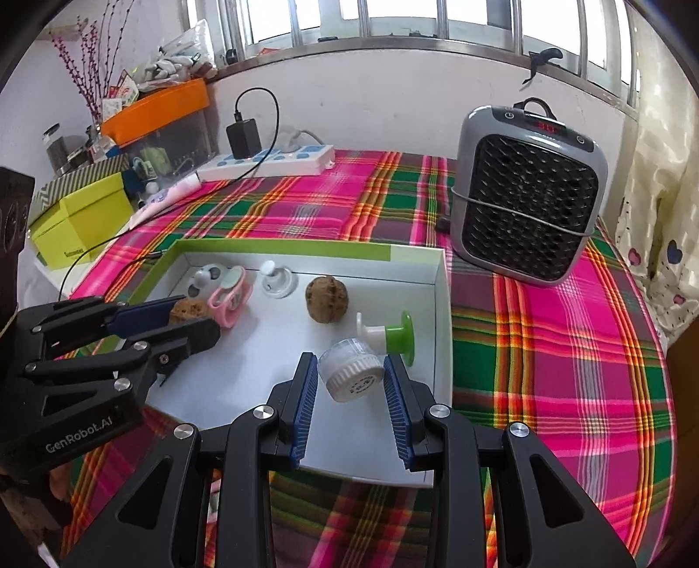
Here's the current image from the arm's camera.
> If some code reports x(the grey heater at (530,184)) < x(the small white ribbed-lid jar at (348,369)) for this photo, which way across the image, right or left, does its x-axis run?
Left
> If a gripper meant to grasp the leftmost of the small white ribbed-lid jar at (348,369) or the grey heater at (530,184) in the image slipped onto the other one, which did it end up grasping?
The grey heater
